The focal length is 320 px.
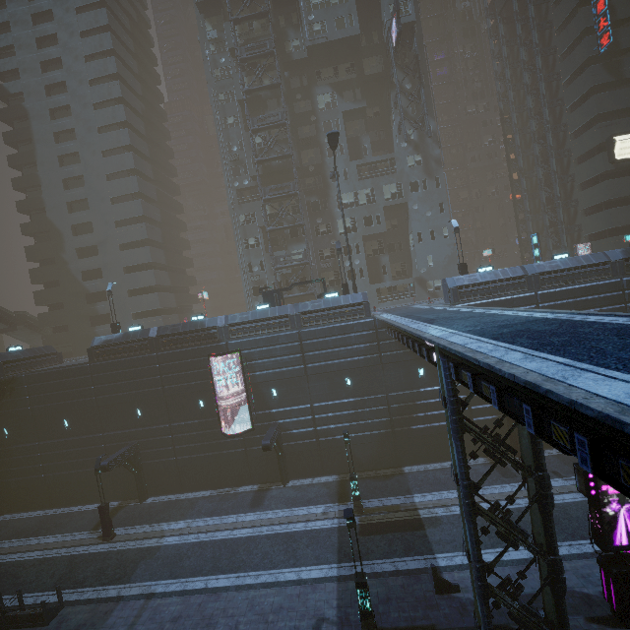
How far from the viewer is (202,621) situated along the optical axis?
14.7m

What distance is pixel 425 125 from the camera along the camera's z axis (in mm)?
37062

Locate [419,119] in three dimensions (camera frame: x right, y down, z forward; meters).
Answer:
(12.33, -22.99, 37.06)

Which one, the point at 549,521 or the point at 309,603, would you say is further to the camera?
the point at 309,603

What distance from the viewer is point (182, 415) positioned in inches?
1030

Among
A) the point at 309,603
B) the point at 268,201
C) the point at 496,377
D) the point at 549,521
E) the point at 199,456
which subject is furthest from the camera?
the point at 268,201

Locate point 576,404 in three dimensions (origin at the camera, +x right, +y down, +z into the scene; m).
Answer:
(2.98, 1.02, 3.60)

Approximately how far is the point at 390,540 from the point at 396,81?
42.3m

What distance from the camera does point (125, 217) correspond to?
132 ft

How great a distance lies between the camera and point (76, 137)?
1588 inches

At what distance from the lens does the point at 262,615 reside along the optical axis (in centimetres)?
1452

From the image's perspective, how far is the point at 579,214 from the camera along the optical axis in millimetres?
37625

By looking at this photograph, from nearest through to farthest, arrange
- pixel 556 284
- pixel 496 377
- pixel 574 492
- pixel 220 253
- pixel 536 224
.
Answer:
pixel 496 377 < pixel 574 492 < pixel 556 284 < pixel 536 224 < pixel 220 253

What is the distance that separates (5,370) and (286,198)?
30.9 m

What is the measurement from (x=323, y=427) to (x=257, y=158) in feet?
98.1

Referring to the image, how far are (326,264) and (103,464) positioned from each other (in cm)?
2837

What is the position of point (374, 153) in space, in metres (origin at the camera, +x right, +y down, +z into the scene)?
(7.96, -21.64, 42.09)

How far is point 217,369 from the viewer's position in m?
25.5

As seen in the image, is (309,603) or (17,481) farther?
(17,481)

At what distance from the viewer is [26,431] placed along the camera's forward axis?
2734cm

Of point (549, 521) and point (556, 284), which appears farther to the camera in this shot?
point (556, 284)

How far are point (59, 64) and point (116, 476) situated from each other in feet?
167

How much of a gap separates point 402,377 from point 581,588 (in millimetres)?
13850
